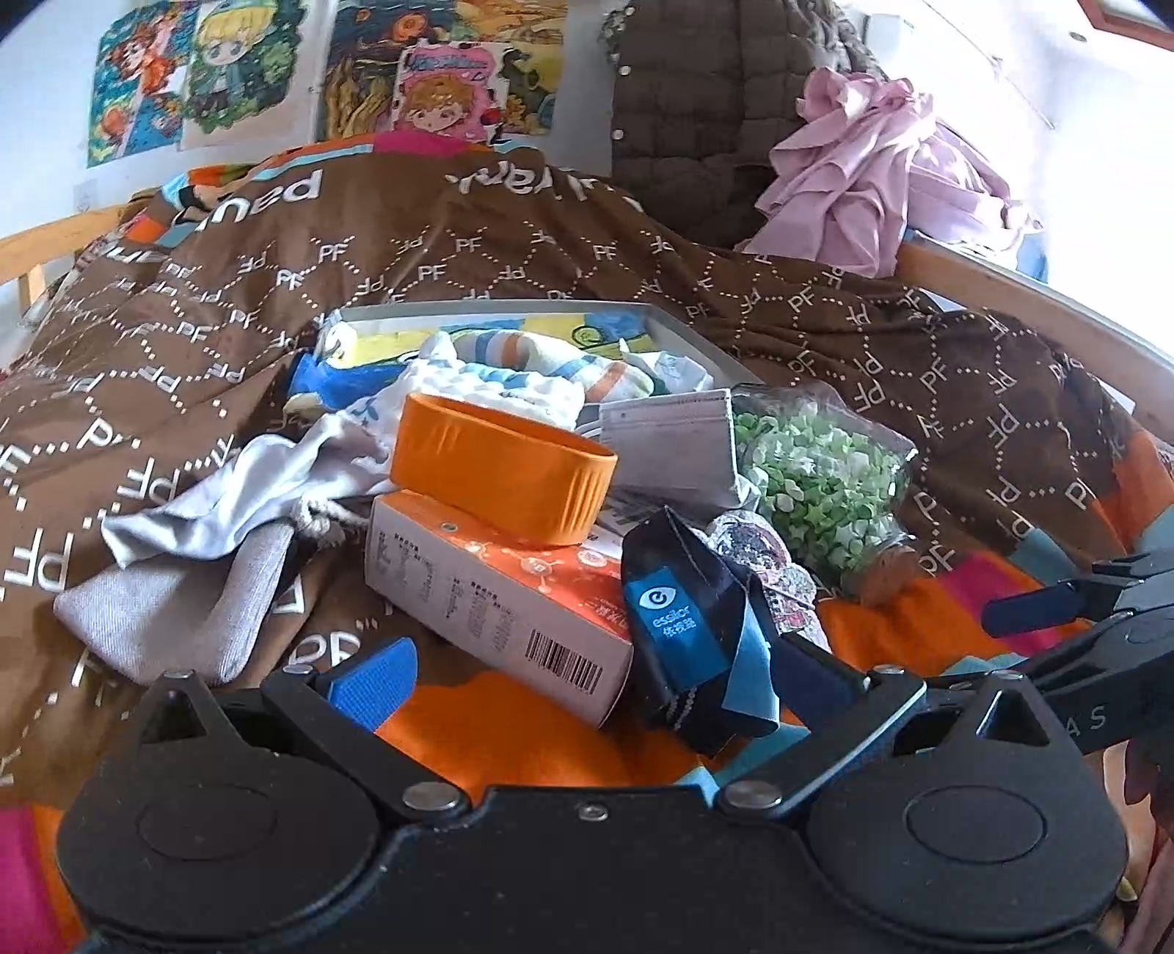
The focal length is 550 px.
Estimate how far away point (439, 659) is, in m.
0.210
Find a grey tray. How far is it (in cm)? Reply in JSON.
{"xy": [683, 331], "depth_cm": 54.0}
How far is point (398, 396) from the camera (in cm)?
29.3
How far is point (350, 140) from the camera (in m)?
0.646
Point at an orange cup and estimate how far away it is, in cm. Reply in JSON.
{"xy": [500, 478], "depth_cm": 22.1}
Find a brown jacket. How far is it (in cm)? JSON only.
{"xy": [705, 96], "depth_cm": 73.4}
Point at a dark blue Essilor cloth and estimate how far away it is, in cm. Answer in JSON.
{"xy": [683, 624], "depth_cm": 19.0}
